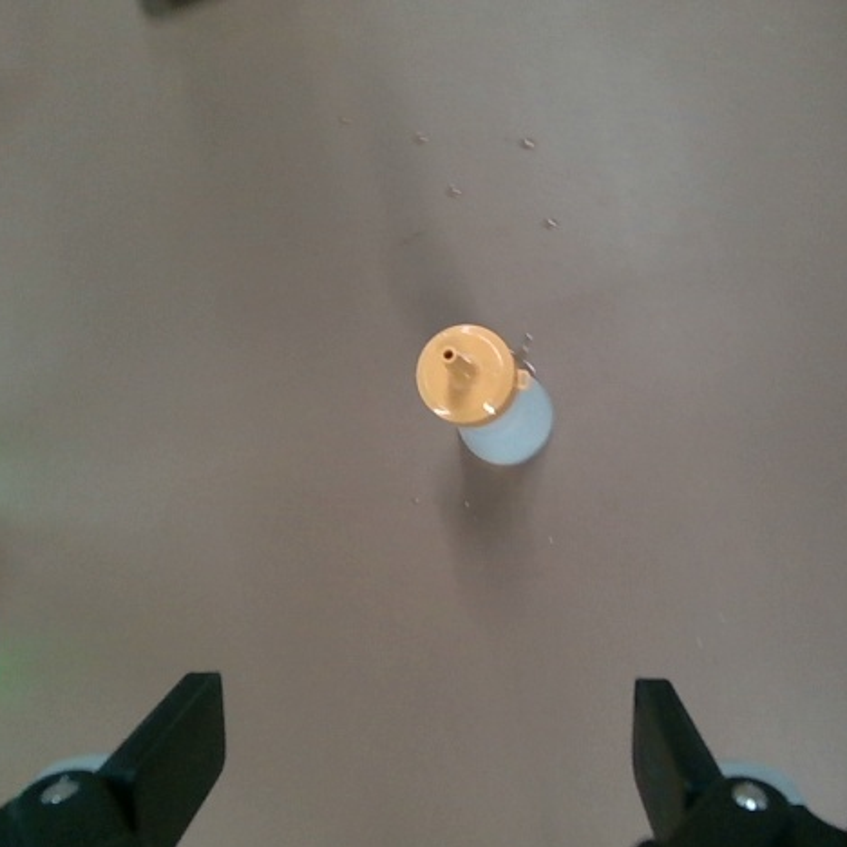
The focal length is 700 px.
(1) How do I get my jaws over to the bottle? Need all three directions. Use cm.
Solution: 0.9 centimeters to the right, 6.3 centimeters up, 21.0 centimeters forward
